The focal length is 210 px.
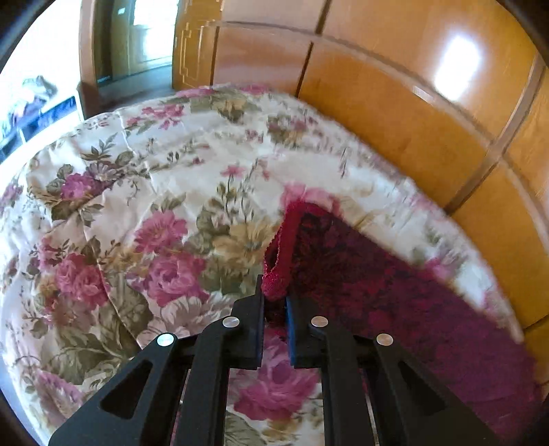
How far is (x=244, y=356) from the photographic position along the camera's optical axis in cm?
6.2

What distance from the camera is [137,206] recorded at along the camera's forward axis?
0.541 ft

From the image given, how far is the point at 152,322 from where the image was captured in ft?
0.384

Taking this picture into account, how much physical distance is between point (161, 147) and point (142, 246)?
0.447 ft

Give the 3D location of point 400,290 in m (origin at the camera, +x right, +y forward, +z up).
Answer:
(0.110, 0.156, -0.054)

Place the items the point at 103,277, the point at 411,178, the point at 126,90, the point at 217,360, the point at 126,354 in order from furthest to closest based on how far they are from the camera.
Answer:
the point at 126,90
the point at 411,178
the point at 103,277
the point at 126,354
the point at 217,360

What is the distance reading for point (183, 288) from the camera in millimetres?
137

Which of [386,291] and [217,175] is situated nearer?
[386,291]

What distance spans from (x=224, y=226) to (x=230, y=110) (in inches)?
8.08

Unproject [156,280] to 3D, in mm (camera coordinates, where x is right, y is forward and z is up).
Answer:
(-87, 135, -38)

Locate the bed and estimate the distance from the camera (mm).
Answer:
(136, 205), 165 mm

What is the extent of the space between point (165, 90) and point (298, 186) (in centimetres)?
232.2

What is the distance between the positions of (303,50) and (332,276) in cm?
45.8

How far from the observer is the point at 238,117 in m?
0.270

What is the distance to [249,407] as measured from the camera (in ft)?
0.327

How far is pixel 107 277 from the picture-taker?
0.123 metres

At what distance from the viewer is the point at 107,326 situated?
0.103 m

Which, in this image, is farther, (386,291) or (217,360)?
(386,291)
